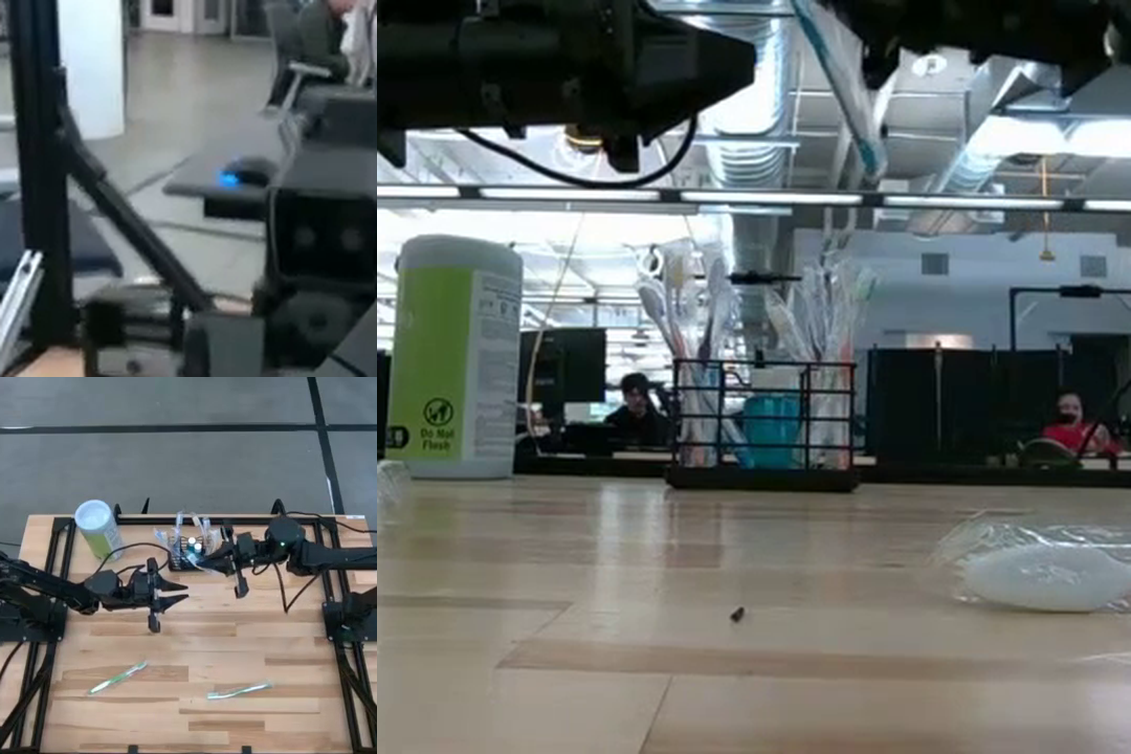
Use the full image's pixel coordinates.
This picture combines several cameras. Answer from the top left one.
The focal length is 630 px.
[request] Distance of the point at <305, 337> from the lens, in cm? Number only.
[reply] 23.8
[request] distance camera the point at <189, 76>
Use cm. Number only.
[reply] 494.4
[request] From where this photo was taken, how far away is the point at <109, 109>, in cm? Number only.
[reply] 436.4
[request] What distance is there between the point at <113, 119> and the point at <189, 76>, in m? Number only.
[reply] 0.845
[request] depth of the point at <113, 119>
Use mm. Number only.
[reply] 4374
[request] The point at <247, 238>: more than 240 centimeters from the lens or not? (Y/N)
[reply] Y
